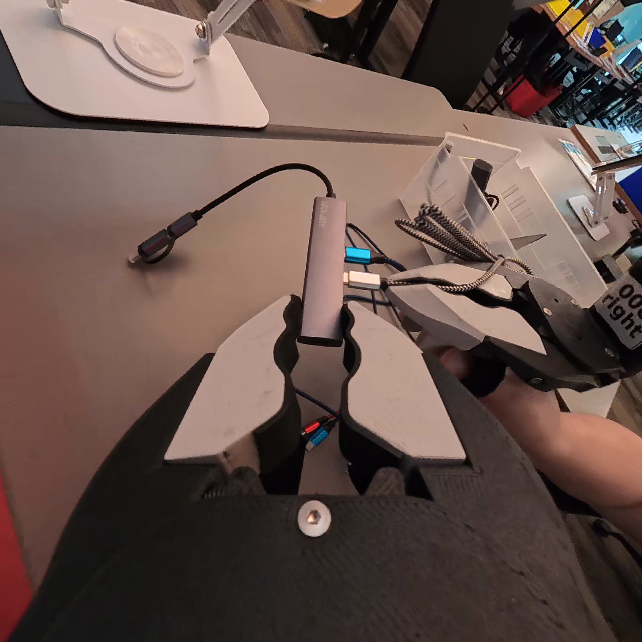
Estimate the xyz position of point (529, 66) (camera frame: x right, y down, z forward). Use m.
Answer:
(2.346, -2.860, 3.172)

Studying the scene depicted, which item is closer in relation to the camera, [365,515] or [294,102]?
[365,515]

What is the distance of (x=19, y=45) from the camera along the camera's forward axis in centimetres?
24.1

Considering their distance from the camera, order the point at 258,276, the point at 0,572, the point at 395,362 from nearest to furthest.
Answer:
the point at 395,362, the point at 0,572, the point at 258,276

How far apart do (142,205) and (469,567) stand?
301 millimetres

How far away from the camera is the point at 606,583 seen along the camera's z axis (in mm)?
1334

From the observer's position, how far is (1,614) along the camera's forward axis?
0.447 feet

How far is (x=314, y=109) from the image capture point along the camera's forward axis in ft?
1.36

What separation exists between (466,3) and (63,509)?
45.59 inches

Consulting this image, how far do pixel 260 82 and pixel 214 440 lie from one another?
0.47 m

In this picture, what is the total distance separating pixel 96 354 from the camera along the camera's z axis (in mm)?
192

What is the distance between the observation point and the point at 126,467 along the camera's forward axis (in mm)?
62

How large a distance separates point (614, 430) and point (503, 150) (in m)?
0.40

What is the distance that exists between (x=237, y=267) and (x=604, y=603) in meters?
2.19

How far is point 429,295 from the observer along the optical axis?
0.15 meters

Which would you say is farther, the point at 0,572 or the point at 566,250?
the point at 566,250

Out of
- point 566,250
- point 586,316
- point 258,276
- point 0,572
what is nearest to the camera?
point 0,572

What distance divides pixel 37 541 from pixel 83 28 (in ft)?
1.38

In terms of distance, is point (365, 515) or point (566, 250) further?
point (566, 250)

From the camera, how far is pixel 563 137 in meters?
1.27

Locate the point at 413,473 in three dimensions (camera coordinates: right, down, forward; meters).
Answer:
(0.021, 0.034, 0.062)

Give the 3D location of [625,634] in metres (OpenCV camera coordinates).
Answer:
(1.343, 1.387, 1.228)

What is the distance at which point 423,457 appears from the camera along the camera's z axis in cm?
6.3
